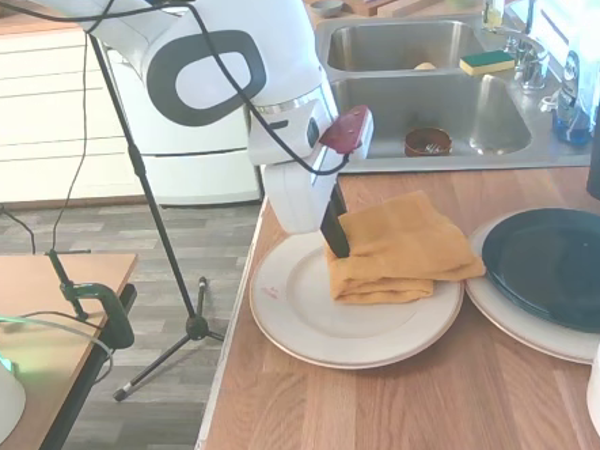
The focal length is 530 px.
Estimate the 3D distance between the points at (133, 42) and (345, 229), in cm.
32.7
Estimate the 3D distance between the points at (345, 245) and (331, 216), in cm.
5.1
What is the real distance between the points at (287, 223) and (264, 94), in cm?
13.2
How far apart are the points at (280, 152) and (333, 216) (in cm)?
14.0
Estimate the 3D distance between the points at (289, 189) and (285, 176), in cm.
1.4
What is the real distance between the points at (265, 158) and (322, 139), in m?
0.082
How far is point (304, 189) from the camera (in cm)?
51.7
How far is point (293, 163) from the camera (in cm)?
52.0
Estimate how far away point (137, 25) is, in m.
0.567
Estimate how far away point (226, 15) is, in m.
0.489
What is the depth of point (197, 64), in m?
0.476
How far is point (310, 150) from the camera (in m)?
0.516
